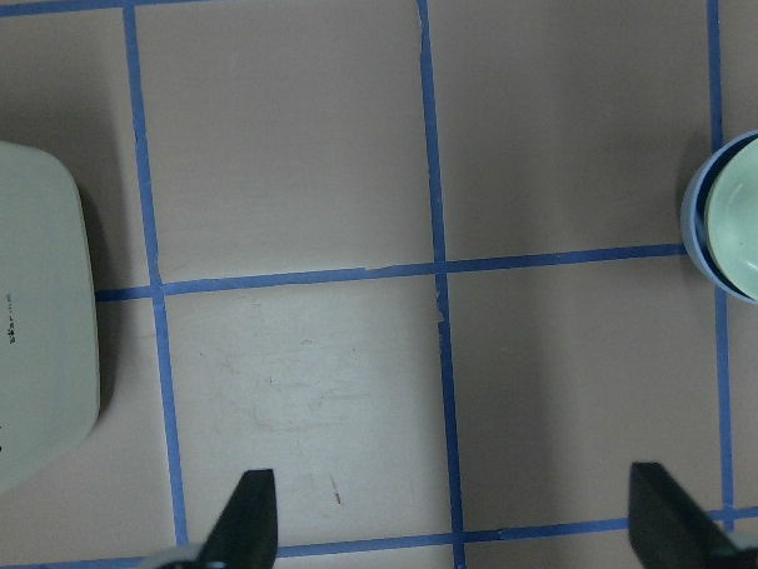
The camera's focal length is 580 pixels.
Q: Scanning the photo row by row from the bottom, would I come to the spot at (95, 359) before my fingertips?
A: no
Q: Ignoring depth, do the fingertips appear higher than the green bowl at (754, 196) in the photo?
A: no
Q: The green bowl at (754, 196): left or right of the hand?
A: right
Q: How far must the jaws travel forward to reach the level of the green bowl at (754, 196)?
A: approx. 12.9 in
